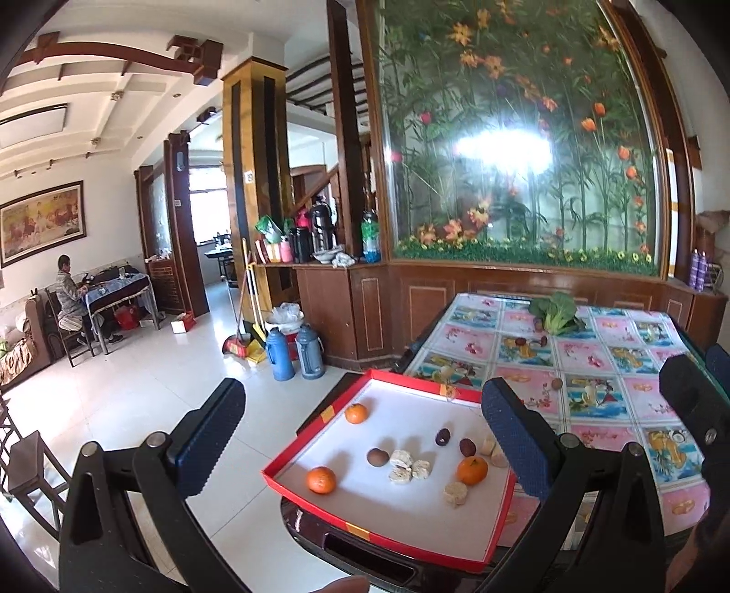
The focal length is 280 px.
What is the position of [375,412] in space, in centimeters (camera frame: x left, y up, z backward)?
(-2.0, -16.7, -39.9)

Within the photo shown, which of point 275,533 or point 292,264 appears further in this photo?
point 292,264

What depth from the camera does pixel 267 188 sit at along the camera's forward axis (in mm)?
2008

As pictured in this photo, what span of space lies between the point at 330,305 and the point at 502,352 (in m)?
1.352

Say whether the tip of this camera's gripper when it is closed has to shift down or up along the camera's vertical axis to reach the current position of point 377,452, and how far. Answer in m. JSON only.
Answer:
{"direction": "down", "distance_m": 0.142}

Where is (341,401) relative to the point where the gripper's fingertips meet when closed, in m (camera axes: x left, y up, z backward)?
(0.030, -0.115, -0.269)

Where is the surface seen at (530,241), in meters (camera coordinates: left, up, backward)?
(-0.941, 0.333, -1.339)

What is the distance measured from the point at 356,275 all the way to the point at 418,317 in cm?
46.1

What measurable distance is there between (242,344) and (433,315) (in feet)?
5.086

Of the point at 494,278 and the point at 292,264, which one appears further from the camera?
the point at 292,264

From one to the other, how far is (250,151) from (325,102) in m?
2.475

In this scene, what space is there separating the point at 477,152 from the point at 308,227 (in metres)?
1.263

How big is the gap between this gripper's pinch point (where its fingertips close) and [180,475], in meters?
0.093

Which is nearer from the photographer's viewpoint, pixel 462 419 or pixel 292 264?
pixel 462 419

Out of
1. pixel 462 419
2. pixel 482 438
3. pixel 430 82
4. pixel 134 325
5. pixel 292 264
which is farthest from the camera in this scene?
pixel 134 325

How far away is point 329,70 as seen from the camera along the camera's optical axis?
2500 millimetres

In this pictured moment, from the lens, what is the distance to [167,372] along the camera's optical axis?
1871mm

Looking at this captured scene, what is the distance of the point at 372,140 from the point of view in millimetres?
1517

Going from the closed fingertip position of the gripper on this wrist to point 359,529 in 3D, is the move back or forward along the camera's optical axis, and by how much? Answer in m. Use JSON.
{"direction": "forward", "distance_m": 0.063}

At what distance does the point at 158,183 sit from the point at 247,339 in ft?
9.932

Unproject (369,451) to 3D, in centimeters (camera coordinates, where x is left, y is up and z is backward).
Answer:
(-0.9, -17.8, -29.9)

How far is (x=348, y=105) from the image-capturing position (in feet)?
5.055

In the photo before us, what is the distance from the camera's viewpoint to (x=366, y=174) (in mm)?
1771

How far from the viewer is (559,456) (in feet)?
0.178

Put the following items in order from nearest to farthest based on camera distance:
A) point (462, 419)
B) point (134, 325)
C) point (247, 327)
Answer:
1. point (462, 419)
2. point (247, 327)
3. point (134, 325)

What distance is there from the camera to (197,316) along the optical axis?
319.3cm

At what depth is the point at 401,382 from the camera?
444 mm
